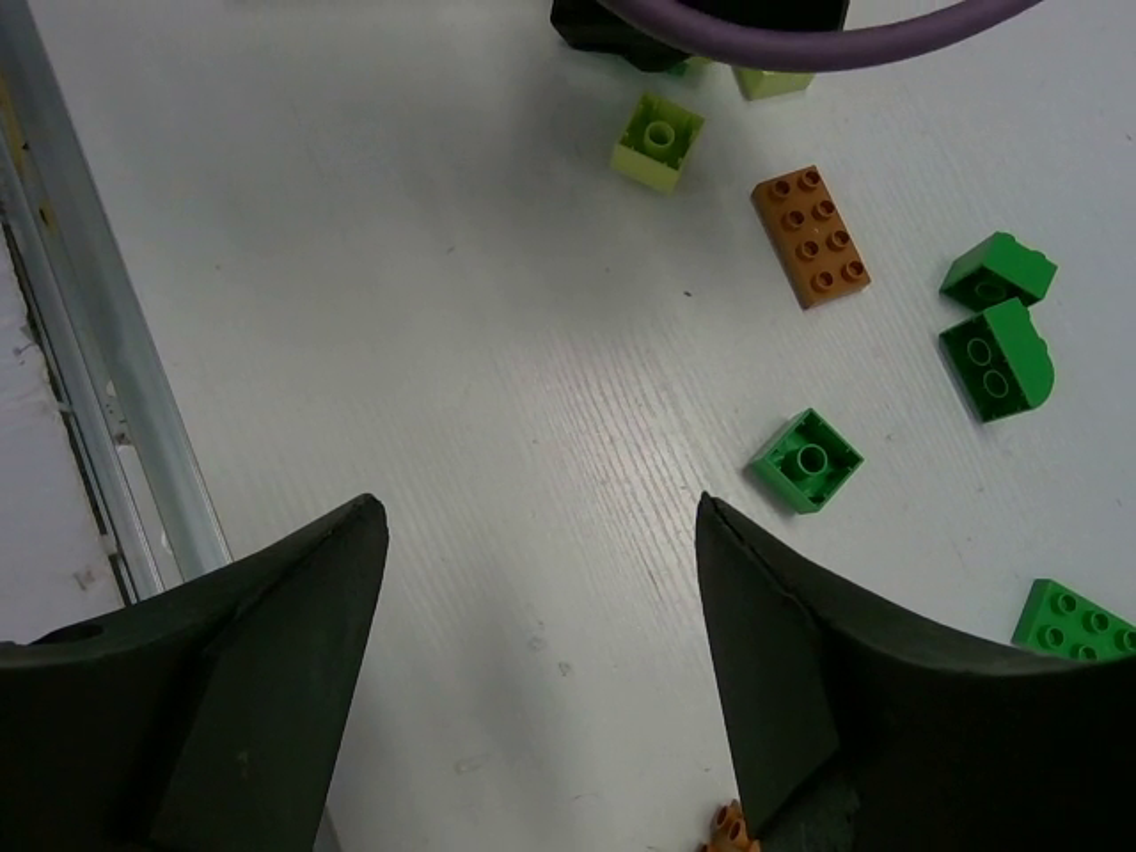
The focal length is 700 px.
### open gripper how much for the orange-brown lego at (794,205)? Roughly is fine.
0.03 meters

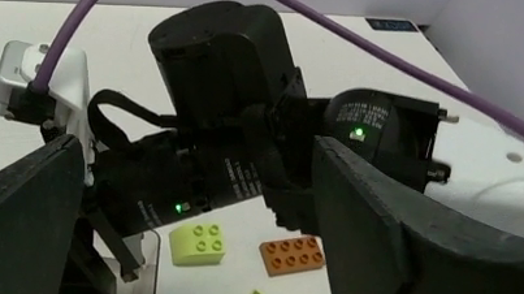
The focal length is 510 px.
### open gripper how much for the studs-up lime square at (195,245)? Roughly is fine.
0.05 meters

